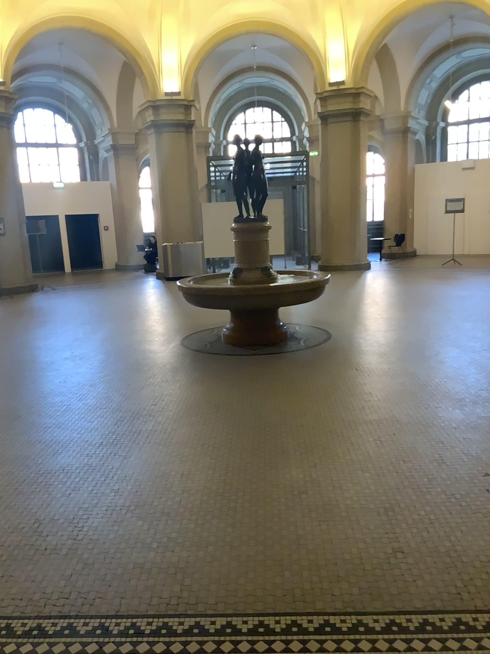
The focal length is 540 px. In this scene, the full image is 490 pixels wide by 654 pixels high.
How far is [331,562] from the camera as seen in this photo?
241cm

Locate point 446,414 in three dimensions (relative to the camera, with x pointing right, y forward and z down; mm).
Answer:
(1523, 4070, 706)

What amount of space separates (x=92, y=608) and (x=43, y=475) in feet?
4.53

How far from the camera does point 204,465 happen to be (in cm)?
344

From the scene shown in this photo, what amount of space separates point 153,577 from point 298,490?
3.30 ft

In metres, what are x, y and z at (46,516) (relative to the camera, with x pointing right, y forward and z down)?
(-1.06, 2.90, 1.05)

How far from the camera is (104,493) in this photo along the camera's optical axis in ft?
10.2

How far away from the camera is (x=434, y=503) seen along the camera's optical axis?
112 inches

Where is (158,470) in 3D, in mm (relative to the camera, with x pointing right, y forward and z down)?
(-537, 3393, 940)

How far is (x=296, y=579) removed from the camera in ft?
7.56

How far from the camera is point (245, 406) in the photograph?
14.7 ft

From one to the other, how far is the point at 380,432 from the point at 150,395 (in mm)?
2057

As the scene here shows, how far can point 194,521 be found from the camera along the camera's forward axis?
279cm

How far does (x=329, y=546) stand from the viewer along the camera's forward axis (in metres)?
2.52

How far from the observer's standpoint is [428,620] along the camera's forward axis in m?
2.04

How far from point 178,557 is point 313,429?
1.68 m
